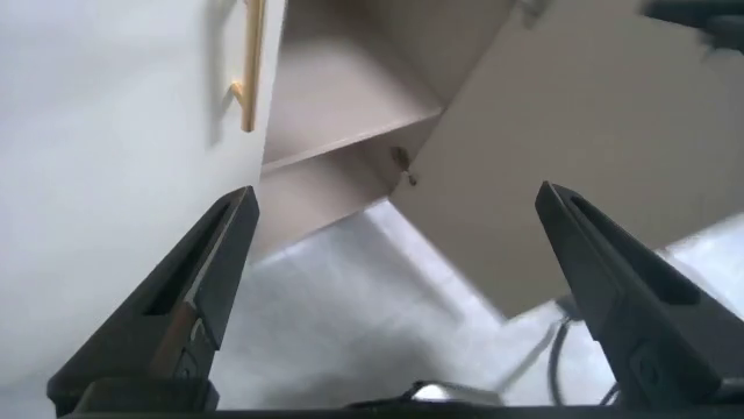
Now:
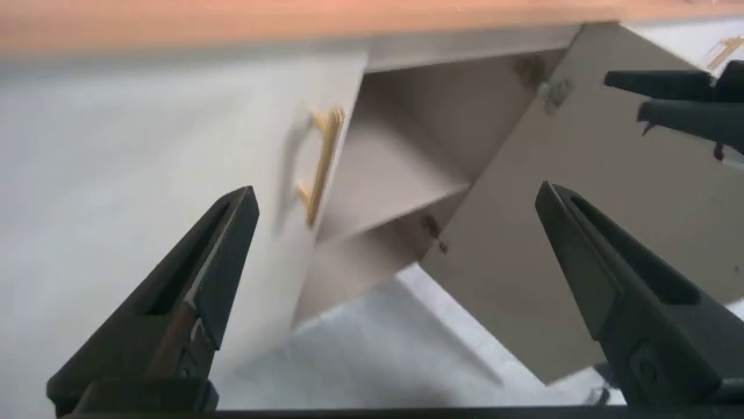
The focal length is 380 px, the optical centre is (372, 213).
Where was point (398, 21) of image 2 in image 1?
out of view
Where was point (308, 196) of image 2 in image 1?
[242, 93]
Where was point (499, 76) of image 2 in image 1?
out of view
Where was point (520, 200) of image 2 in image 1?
[492, 127]
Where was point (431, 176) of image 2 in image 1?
[398, 98]
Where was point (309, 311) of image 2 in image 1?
[269, 243]
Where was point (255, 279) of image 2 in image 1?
[195, 200]
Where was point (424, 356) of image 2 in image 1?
[390, 291]
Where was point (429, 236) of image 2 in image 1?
[398, 169]
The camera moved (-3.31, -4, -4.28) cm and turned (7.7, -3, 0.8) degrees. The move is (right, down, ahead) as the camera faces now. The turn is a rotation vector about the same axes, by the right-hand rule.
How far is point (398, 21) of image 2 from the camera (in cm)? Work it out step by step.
In image 1: out of view, so can't triangulate
Estimated depth ≈ 28.8 cm
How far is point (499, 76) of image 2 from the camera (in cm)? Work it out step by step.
In image 1: out of view, so can't triangulate
Estimated depth ≈ 65.8 cm
